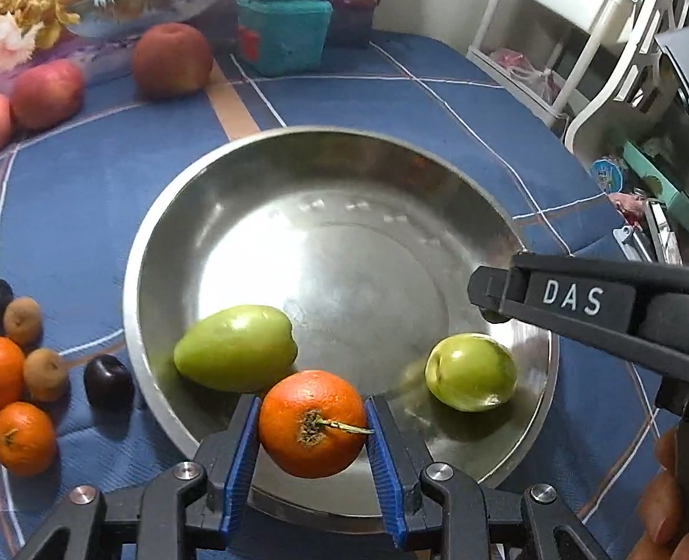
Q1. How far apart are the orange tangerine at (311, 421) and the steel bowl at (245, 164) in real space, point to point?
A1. ~162mm

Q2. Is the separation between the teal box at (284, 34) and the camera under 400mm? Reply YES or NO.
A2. YES

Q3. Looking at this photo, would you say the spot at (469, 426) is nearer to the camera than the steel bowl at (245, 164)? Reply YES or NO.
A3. YES

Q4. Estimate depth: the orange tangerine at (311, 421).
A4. ~103mm

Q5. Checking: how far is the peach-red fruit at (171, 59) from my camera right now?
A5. ~233mm

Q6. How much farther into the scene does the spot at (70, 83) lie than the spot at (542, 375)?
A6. ~47mm

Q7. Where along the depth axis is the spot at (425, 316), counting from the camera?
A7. ~205mm

